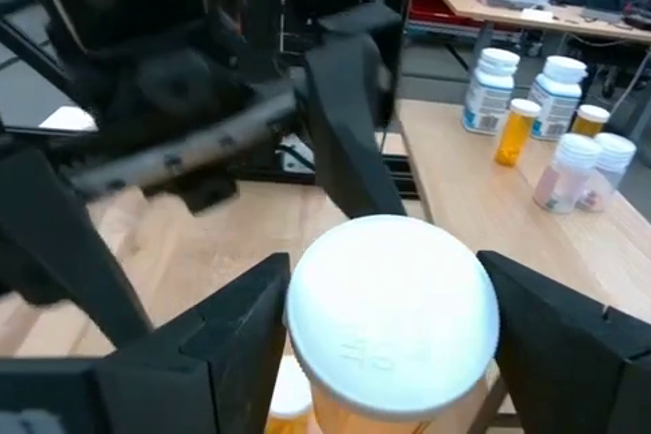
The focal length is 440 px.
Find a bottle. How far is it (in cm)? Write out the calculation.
Location: (523, 108)
Edges: (504, 165), (527, 100)
Size in the image = sqrt((527 - 504)**2 + (165 - 100)**2) = 69 px
True size ~ 6.4 cm
Depth = focal length * true size / size in the image = 440 * 6.4 / 69 = 40.8 cm
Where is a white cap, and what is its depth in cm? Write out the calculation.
Location: (392, 306)
Edges: (303, 256), (482, 375)
Size in the image = sqrt((482 - 303)**2 + (375 - 256)**2) = 215 px
True size ~ 4.4 cm
Depth = focal length * true size / size in the image = 440 * 4.4 / 215 = 9.0 cm
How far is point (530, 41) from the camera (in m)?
4.02
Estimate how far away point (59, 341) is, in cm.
38.1
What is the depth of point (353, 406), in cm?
8.1
